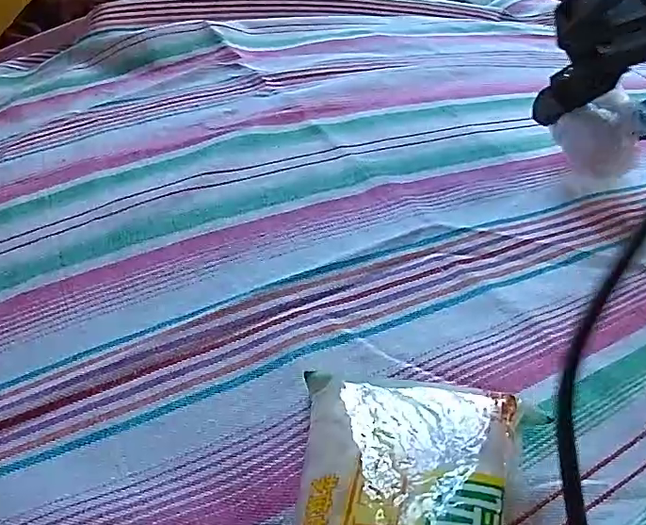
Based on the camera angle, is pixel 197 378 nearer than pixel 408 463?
No

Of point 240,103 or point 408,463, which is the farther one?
point 240,103

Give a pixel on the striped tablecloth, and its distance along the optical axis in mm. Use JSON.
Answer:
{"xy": [100, 296], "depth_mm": 178}

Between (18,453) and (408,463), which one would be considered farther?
(18,453)

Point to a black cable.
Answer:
(567,393)

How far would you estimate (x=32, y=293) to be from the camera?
0.587 feet

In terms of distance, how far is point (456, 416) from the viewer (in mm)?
108

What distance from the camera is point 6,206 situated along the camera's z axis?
0.724 feet

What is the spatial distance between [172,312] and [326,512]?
0.094 metres

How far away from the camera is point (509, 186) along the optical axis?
248 millimetres

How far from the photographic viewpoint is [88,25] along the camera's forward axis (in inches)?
14.85

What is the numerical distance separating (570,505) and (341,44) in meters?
0.334

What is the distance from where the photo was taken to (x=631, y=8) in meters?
0.173

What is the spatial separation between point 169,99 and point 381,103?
114 mm

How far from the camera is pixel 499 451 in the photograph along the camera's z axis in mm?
101

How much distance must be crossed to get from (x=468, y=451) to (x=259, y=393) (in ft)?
0.215

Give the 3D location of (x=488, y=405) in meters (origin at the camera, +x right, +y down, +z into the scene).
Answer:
(0.033, 0.028, 0.110)

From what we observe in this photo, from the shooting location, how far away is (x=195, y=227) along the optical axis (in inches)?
8.20

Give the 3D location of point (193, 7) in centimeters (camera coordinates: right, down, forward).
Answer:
(-10.1, -19.9, 40.7)
